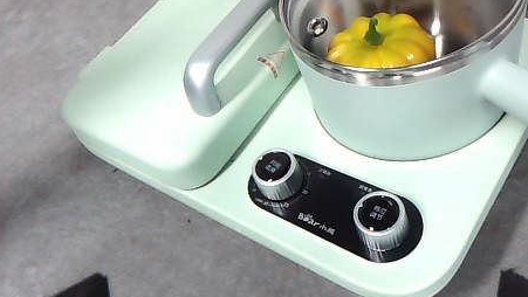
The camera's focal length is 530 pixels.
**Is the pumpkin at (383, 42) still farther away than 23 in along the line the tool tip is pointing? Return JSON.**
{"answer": false}

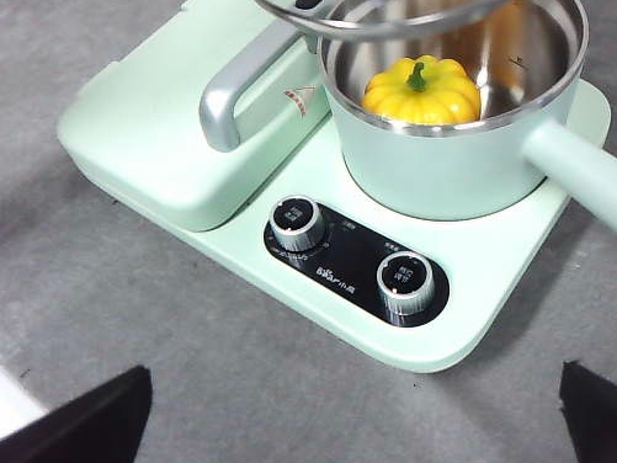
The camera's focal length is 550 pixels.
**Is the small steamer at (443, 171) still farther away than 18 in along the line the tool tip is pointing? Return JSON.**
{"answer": false}

